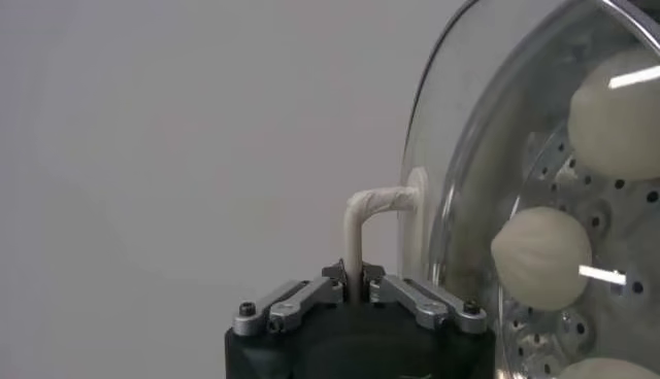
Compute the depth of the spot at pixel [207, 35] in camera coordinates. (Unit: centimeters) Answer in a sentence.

The camera is separated from the spot at pixel [207, 35] by 54.7cm.

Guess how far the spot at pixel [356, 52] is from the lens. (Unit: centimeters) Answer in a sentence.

From the viewpoint of this photo, the spot at pixel [356, 52] is 56.2cm away.

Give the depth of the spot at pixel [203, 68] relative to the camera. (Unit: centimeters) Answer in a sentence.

The scene depth at the spot at pixel [203, 68] is 54.6cm.

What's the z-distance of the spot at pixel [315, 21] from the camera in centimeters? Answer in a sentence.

In camera coordinates, the spot at pixel [315, 21] has a depth of 56.0cm.

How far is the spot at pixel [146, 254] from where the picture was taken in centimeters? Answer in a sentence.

The distance between the lens and the spot at pixel [146, 254] is 53.2cm.

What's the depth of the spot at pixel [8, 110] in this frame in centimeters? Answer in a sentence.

The z-distance from the camera to the spot at pixel [8, 110] is 52.9cm.

